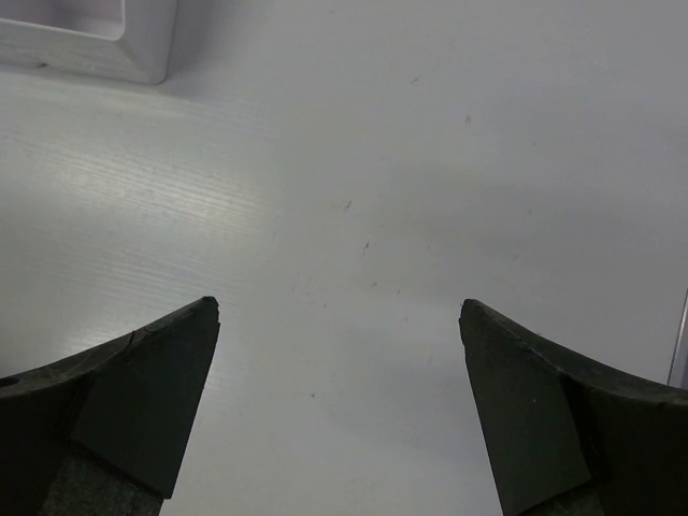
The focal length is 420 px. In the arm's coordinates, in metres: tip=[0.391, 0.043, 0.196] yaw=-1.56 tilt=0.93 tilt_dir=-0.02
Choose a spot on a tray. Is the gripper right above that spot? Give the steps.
Tray: at (86, 38)
Spot straight below the gripper: (340, 291)
Gap right in the image ~ -0.160 m
Gap up in the image ~ 0.162 m
Image right, in the arm's axes = (cos(yaw), sin(yaw)) = (cos(-1.56), sin(-1.56)) = (0.011, -1.000)
Image up, in the arm's axes = (-sin(yaw), cos(yaw)) = (1.000, 0.011)
Move = gap right * image right + gap up * image up = -0.160 * (0.011, -1.000) + 0.162 * (1.000, 0.011) = (0.160, 0.162) m
Target = tip + move = (0.391, 0.043) + (0.160, 0.162) = (0.551, 0.205) m
Length of the move = sqrt(0.160**2 + 0.162**2) = 0.228 m
Lined up (within 0.02 m)? 0.228 >= 0.02, so no
